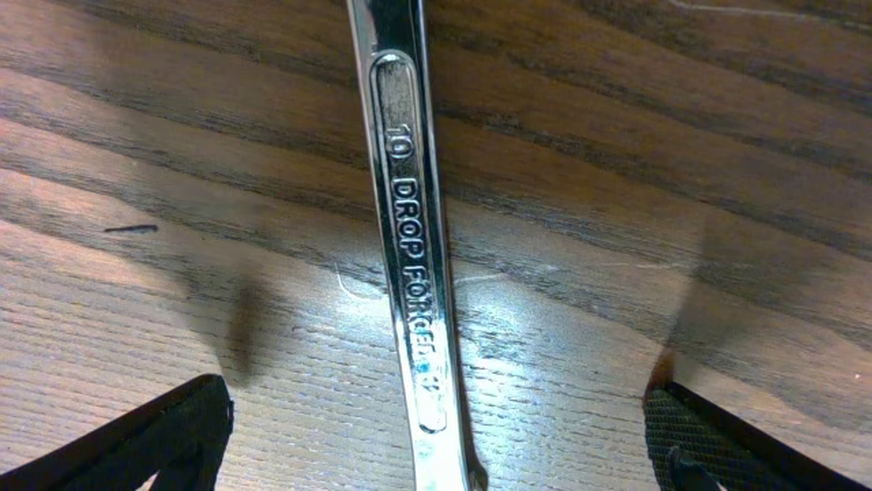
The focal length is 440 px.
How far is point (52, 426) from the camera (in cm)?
11.4
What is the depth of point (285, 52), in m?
0.066
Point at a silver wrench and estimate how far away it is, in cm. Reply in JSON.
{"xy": [388, 32], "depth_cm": 6.1}
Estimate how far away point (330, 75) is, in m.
0.067
